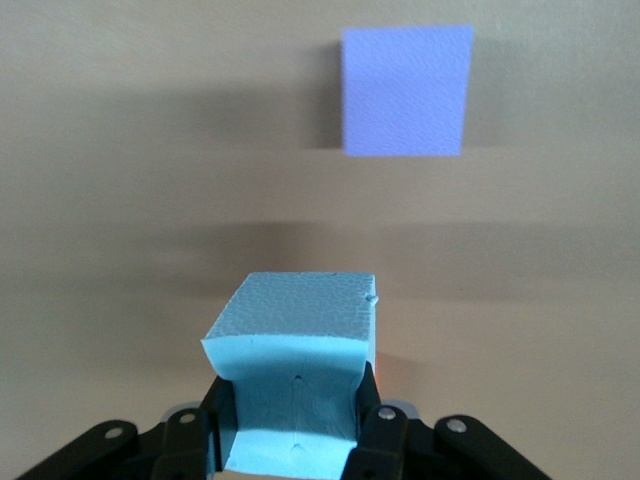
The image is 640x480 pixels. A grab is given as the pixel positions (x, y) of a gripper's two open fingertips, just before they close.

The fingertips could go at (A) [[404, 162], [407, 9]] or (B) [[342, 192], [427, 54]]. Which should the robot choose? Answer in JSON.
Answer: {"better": "A", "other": "finger_hits_object"}

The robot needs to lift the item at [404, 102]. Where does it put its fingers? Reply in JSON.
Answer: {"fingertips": [[328, 92], [474, 90]]}

